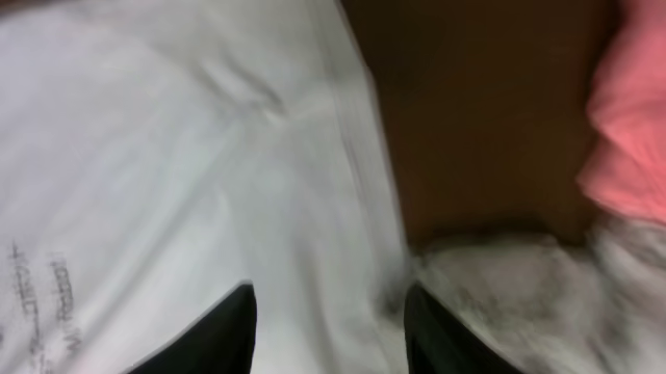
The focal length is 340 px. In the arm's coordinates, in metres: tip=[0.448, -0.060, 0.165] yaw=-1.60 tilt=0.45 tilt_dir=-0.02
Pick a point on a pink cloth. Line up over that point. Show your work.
Pink cloth: pixel (622, 177)
Where the gripper would land: (331, 233)
Offset right in the picture ~ 0.223 m
Offset up in the picture ~ 0.047 m
Picture right, in the arm's axes = (cos(yaw), sin(yaw)) = (cos(-1.60), sin(-1.60)) = (-0.029, -1.000)
Picture up, in the arm's axes = (-sin(yaw), cos(yaw)) = (1.000, -0.029)
Move = offset right * picture right + offset up * picture up = 0.223 * (-0.029, -1.000) + 0.047 * (1.000, -0.029) = (0.041, -0.224) m
Goal = tip + move = (0.448, -0.060) + (0.041, -0.224) = (0.489, -0.284) m
Distance to move = sqrt(0.041**2 + (-0.224)**2) = 0.228 m
Lined up to begin with (within 0.02 m)? 0.228 >= 0.02, so no
